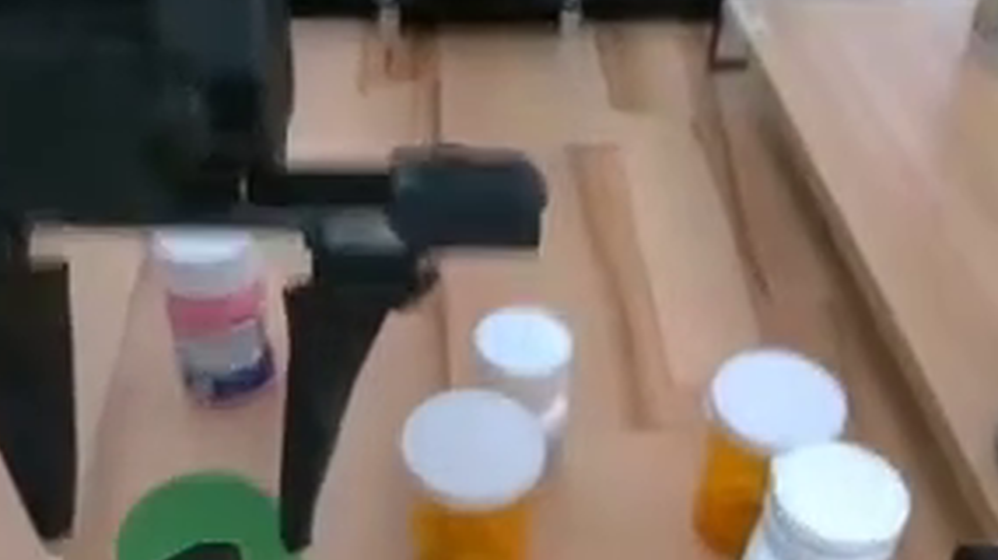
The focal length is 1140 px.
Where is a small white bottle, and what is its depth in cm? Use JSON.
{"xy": [520, 358], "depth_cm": 38.6}
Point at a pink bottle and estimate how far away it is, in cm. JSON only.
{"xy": [215, 309], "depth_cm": 42.1}
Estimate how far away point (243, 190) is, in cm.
25.9
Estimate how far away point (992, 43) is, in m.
0.576
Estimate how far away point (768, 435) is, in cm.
36.9
